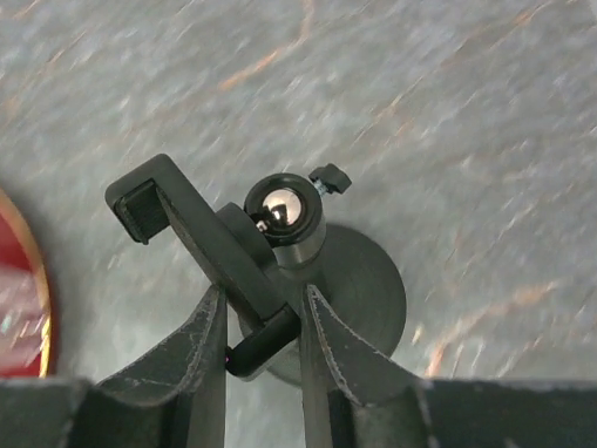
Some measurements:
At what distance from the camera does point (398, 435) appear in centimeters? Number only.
4.6

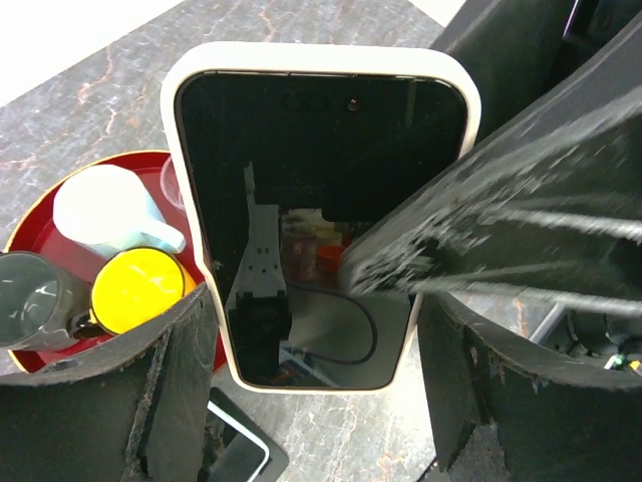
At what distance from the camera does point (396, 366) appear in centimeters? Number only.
16.0

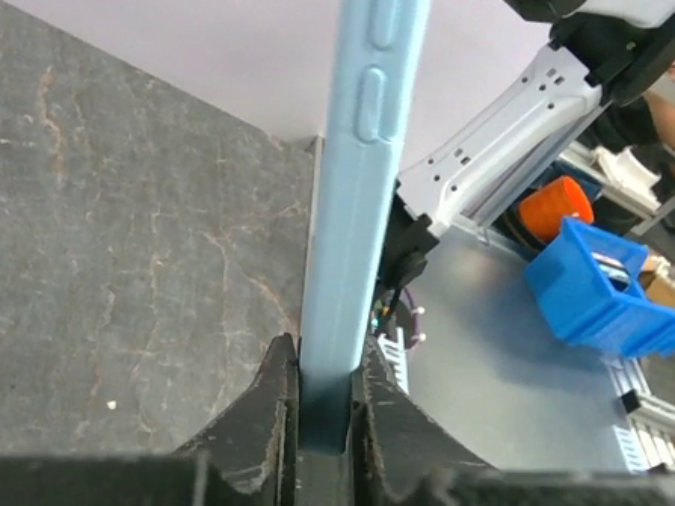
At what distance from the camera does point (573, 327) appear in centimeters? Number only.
82.3

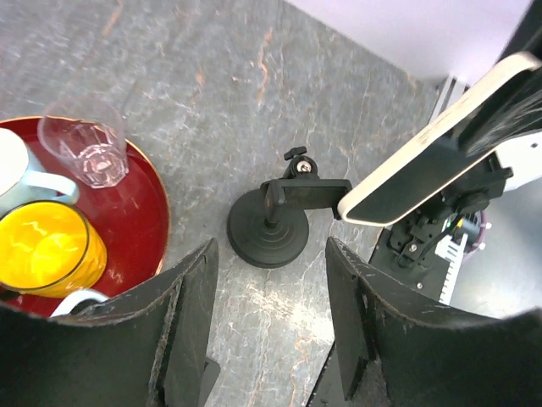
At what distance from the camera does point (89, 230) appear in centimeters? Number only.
32.6

